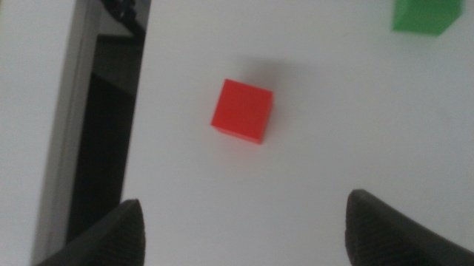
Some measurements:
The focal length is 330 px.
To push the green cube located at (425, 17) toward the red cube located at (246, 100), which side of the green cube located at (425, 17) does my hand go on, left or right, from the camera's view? right
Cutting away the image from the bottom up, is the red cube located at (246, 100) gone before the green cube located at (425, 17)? yes
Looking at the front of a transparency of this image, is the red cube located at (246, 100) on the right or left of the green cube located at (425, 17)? left
